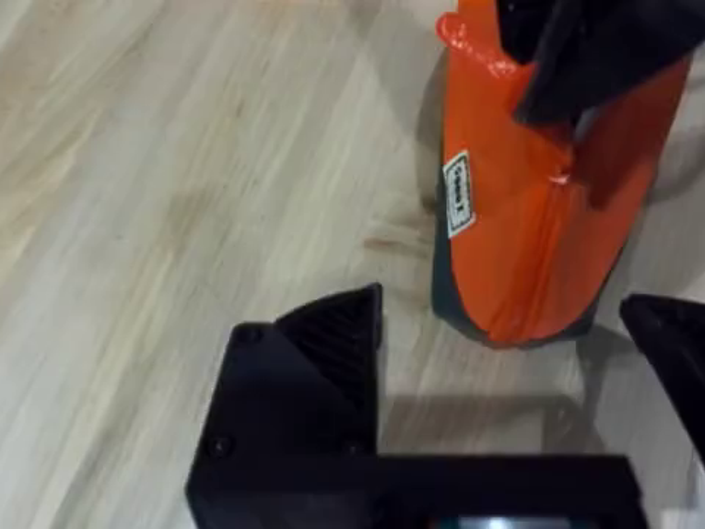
(1) how far behind pixel (293, 409), depth-wise, is pixel (523, 410)?
Solution: 13 cm
(2) how far behind pixel (288, 412), depth-wise, is pixel (288, 243)?
Solution: 18 cm
(3) How far away from the viewer does pixel (303, 190) sit?
Solution: 31 cm
(4) Say how far pixel (293, 409) is from pixel (303, 190).
Solution: 20 cm
(5) i need the depth for pixel (322, 87)
Solution: 33 cm
(6) I'd like the distance from the camera to pixel (185, 341).
Solution: 29 cm
(7) Between pixel (288, 243) and pixel (288, 412), how far is it?
Solution: 18 cm
(8) need distance pixel (322, 87) to pixel (523, 410)
Solution: 22 cm
